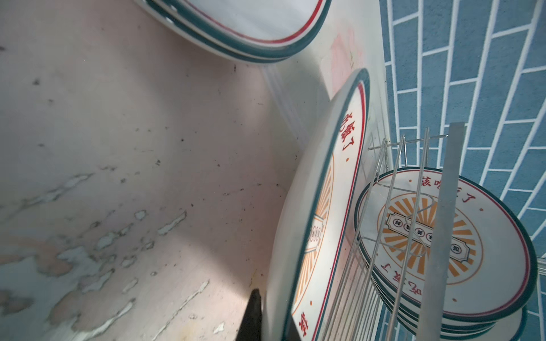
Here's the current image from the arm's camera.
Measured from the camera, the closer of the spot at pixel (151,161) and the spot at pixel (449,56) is the spot at pixel (151,161).
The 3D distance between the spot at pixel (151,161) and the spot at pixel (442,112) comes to 53.3 cm.
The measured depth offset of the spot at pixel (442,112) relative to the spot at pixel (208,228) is 27.5 cm.
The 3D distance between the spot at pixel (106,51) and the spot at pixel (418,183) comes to 31.4 cm.
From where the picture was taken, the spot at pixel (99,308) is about 8.3 cm away.
